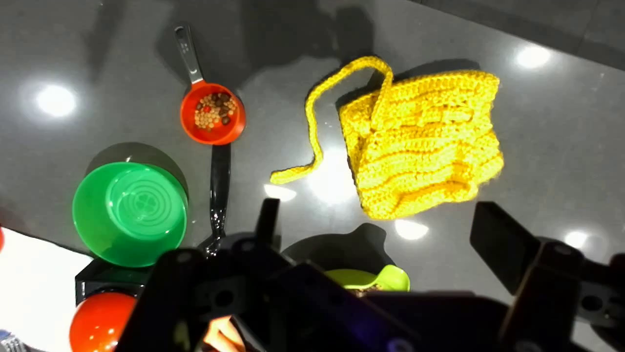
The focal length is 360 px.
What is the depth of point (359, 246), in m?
0.455
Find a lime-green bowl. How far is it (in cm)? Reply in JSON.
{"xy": [393, 279], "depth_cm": 43.5}
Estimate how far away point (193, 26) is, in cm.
38.5
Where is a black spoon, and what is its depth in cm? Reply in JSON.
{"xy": [220, 190], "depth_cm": 43.0}
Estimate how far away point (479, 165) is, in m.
0.373
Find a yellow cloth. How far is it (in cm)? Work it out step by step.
Pixel: (425, 147)
Opposite edges: (380, 220), (399, 80)
Apparent span = √((399 - 380)² + (220 - 80)²) = 141 px
Actual span ≈ 15.1 cm
Depth = focal length × actual span / apparent span = 360 × 15.1 / 141 = 38.6 cm
